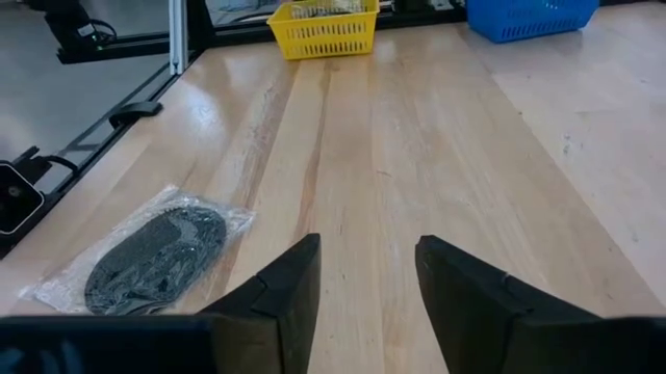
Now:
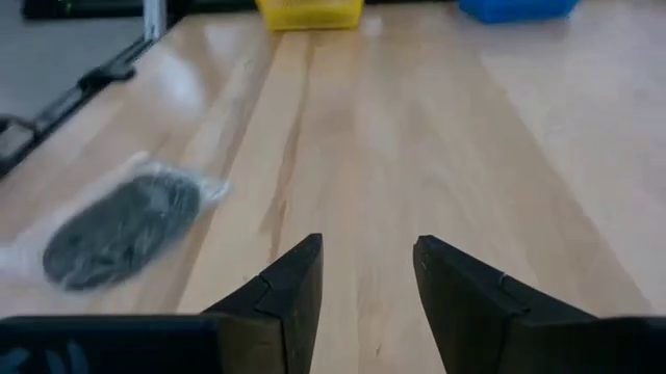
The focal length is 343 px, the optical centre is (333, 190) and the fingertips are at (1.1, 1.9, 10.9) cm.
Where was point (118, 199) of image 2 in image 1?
[150, 233]
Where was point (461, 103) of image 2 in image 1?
[476, 123]
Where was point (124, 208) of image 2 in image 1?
[156, 241]
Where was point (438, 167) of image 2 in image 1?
[456, 187]
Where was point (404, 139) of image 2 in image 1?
[421, 161]
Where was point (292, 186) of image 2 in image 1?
[315, 212]
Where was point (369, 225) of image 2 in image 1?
[391, 247]
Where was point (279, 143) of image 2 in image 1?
[300, 171]
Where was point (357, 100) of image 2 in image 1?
[374, 123]
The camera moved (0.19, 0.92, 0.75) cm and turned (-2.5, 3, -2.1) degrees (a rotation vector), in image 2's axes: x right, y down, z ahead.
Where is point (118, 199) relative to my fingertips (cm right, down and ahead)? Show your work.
Same point in image 1: (150, 233)
Lens distortion: small
Corrected for the turn = (150, 233) rotated by (2.5, -3, 2.1) degrees = (126, 212)
Disparity in y = 212 - 199 = 13 px
Pixels from centre = 212 - 190 = 22 px
Depth = (focal length · move down - pixels from centre · move ahead) / disparity = (343 · 0.92 - 22 · 0.75) / 13 = (315.56 - 16.5) / 13 = 299.06 / 13 = 23.0 cm
Right of the camera ≈ -14.6 cm
Down from the camera ≈ 0.6 cm
Offset = (right, down, depth) - fingertips = (-14.6, 0.6, 23.0) - (1.1, 1.9, 10.9) = (-15.7, -1.3, 12.1) cm
Is that point where the fingertips would close? no
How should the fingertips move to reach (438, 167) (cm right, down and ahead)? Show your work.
Same point in image 1: (456, 187)
Lens distortion: small
Corrected for the turn = (456, 187) rotated by (2.5, -3, 2.1) degrees = (437, 176)
Disparity in y = 176 - 167 = 9 px, too small to triangulate
Depth by eye ≈ 25.1 cm
Right of the camera = (x - centre x) · depth / focal length = (438 - 333) · 25.1 / 343 = 7.7 cm
Down from the camera = (y - centre y) · depth / focal length = (167 - 190) · 25.1 / 343 = -1.7 cm
Offset = (right, down, depth) - fingertips = (7.7, -1.7, 25.1) - (1.1, 1.9, 10.9) = (6.6, -3.6, 14.2) cm
Is that point where the fingertips would close? no
